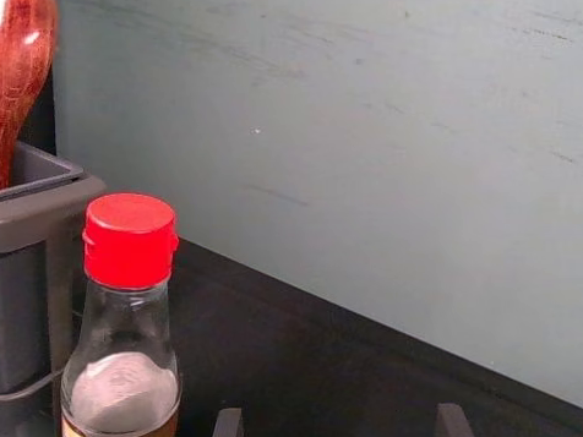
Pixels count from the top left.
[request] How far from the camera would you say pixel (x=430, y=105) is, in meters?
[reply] ~0.631 meters
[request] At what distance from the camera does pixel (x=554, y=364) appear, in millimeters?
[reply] ~664 millimeters
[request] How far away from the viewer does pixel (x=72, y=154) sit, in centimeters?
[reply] ~92.0 centimeters
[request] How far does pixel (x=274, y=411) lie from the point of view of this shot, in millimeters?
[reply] ~317 millimeters
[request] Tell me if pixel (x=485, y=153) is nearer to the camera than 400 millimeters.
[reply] no
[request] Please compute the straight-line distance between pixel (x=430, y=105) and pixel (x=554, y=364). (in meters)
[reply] ~0.406 meters
